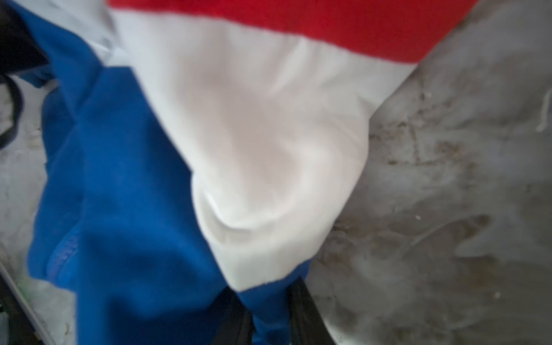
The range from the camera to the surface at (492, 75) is 3.6 in.
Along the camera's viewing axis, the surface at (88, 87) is 3.0 in out.
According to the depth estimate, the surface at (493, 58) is 3.6 in from the camera.
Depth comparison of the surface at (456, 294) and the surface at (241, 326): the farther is the surface at (456, 294).
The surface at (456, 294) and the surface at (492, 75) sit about 3.8 in from each other.
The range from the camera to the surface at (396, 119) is 4.0 in.
